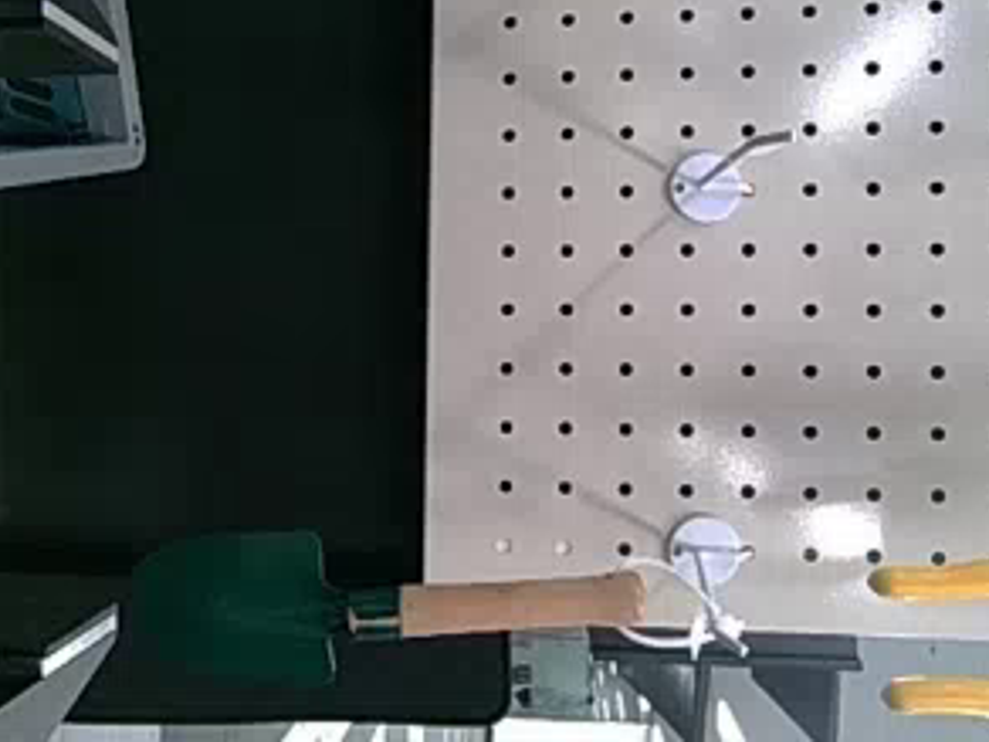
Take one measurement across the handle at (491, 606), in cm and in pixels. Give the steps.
True span ≈ 8.8 cm
Edges: (400, 611), (643, 598)
Span in pixels = √((643 − 400)² + (611 − 598)²) = 243 px
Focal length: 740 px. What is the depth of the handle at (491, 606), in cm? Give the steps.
Depth = focal length × true span ÷ span in pixels = 740 × 8.8 ÷ 243 = 26.8 cm
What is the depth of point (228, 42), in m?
0.403
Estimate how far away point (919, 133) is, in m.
0.344
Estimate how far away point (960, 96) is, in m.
0.342
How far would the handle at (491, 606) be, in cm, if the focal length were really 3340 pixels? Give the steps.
Depth = focal length × true span ÷ span in pixels = 3340 × 8.8 ÷ 243 = 121.0 cm
